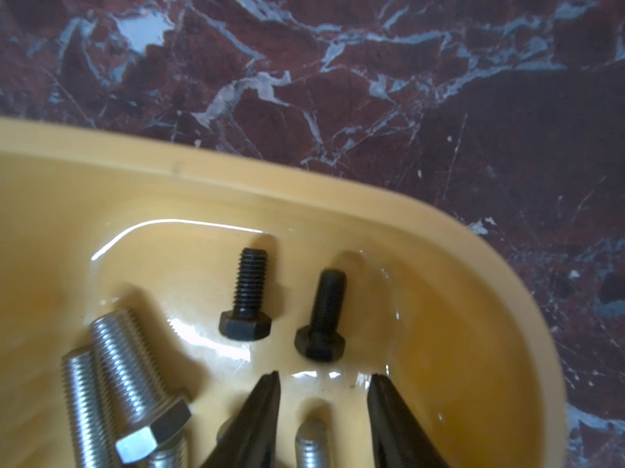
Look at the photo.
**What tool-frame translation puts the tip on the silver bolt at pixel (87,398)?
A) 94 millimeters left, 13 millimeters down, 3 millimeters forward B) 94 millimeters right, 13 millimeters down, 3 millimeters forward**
A)

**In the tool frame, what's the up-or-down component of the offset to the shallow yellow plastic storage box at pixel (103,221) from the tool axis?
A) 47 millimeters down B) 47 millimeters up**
B)

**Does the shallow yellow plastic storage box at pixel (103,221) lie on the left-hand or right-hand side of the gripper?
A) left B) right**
A)

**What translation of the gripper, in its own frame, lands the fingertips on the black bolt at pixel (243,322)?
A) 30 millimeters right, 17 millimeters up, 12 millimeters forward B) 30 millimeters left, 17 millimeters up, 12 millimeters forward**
B)

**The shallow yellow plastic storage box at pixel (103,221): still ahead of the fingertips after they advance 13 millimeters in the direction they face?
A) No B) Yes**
B)

